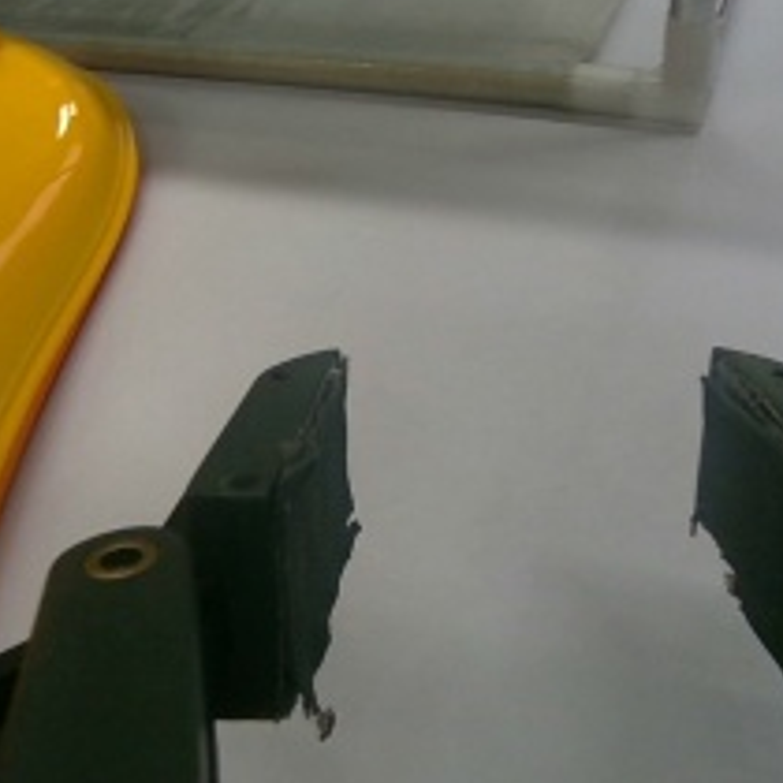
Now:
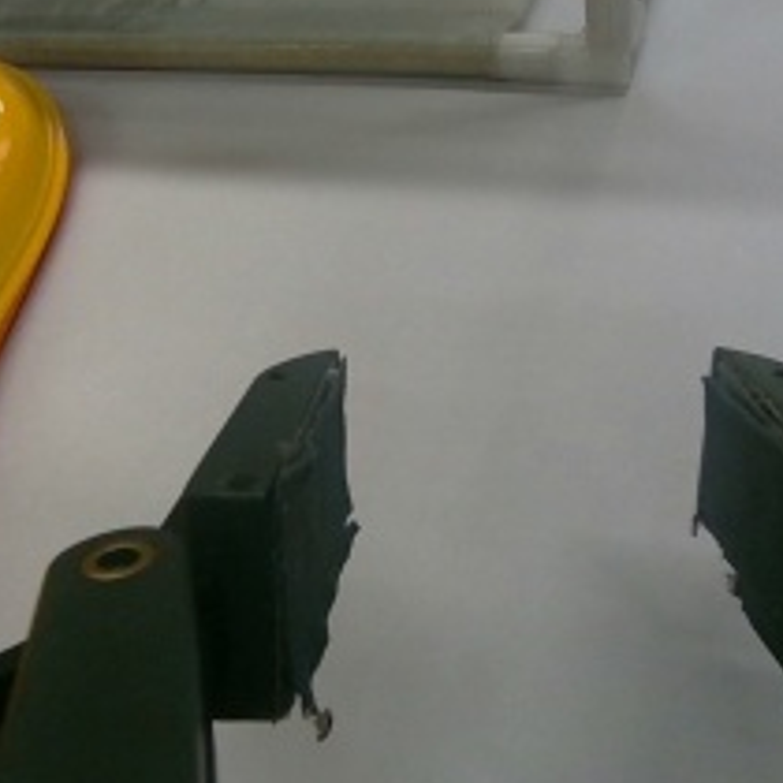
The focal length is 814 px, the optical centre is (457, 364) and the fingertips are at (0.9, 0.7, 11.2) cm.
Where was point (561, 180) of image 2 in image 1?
[622, 215]
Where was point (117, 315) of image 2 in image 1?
[180, 327]
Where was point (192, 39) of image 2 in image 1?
[263, 52]
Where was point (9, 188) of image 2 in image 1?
[80, 194]
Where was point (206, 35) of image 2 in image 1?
[278, 49]
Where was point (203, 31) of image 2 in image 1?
[274, 44]
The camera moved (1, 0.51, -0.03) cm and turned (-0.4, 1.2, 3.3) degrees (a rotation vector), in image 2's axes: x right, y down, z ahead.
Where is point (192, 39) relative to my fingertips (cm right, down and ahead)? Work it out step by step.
Same point in image 1: (263, 52)
Lens distortion: small
Without the rotation = (263, 52) rotated by (0.4, -1.2, -3.3) degrees = (226, 56)
Disparity in x = 226 - 192 = 34 px
Pixels from centre = 226 - 457 = -231 px
Depth = (focal length * move right - pixels from centre * move ahead) / disparity = (814 * 1 - (-231) * (-0.03)) / 34 = (814 - 6.93) / 34 = 807.07 / 34 = 23.7 cm
Right of the camera: about -7.8 cm
Down from the camera: about -9.6 cm
Offset = (right, down, depth) - fingertips = (-7.8, -9.6, 23.7) - (0.9, 0.7, 11.2) = (-8.7, -10.3, 12.5) cm
Between the fingers? no
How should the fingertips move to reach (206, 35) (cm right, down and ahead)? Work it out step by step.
Same point in image 1: (278, 49)
Lens distortion: small
Without the rotation = (278, 49) rotated by (0.4, -1.2, -3.3) degrees = (241, 52)
Disparity in x = 241 - 206 = 35 px
Pixels from centre = 241 - 457 = -216 px
Depth = (focal length * move right - pixels from centre * move ahead) / disparity = (814 * 1 - (-216) * (-0.03)) / 35 = (814 - 6.48) / 35 = 807.52 / 35 = 23.1 cm
Right of the camera = (x - centre x) * depth / focal length = (206 - 457) * 23.1 / 814 = -7.1 cm
Down from the camera = (y - centre y) * depth / focal length = (35 - 364) * 23.1 / 814 = -9.3 cm
Offset = (right, down, depth) - fingertips = (-7.1, -9.3, 23.1) - (0.9, 0.7, 11.2) = (-8.0, -10.0, 11.9) cm
Between the fingers? no
